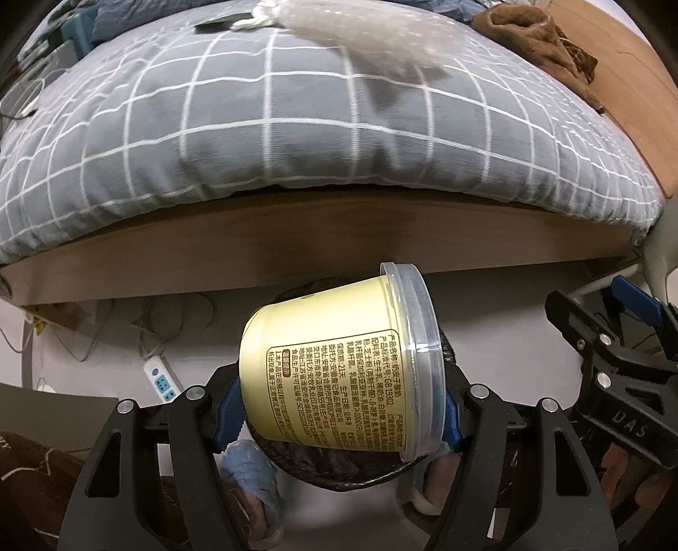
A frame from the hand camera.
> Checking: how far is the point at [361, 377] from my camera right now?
Approx. 7.5 cm.
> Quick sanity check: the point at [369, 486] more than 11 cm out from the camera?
Yes.
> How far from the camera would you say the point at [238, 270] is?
Approx. 29.0 cm.
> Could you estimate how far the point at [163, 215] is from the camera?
Approx. 17.5 cm.
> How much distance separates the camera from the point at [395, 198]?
Approx. 20.3 cm.
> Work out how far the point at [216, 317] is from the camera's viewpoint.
Approx. 56.2 cm.
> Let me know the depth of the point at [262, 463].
Approx. 42.7 cm.
